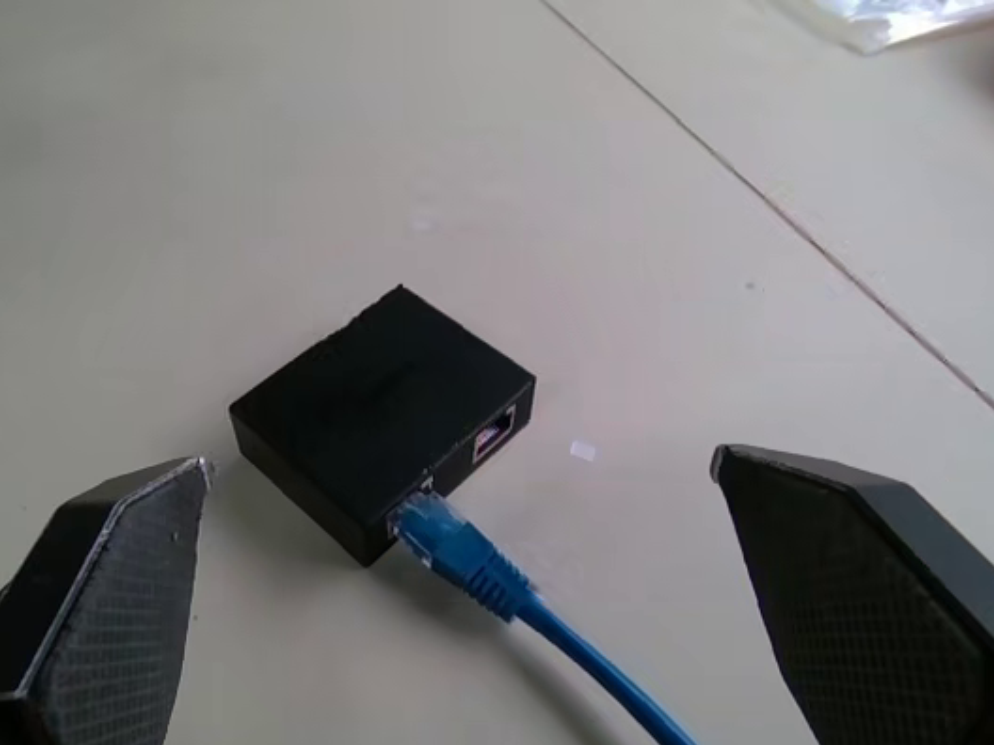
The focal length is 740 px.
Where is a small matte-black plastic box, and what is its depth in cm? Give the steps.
Position in the image: (392, 409)
Endpoints: (288, 496), (471, 333)
Apparent size = √((471 − 288)² + (496 − 333)²) = 245 px
Physical size ≈ 6.0 cm
Depth = focal length × physical size ÷ apparent size = 740 × 6.0 ÷ 245 = 18.1 cm
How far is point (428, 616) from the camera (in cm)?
16.0
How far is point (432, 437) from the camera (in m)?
0.17
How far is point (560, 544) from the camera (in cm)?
16.8
